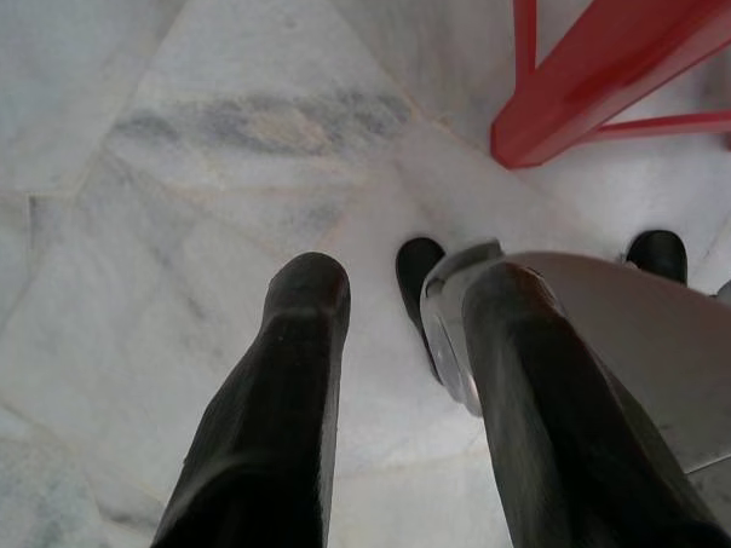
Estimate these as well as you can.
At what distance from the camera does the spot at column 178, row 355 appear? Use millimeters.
Approximately 660 millimeters.

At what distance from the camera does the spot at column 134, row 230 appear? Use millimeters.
Approximately 651 millimeters.

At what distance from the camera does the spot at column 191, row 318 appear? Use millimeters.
Approximately 654 millimeters.

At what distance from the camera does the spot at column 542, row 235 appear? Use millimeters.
Approximately 606 millimeters.

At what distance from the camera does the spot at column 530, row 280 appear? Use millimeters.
Approximately 93 millimeters.

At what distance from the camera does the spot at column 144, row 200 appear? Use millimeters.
Approximately 645 millimeters.

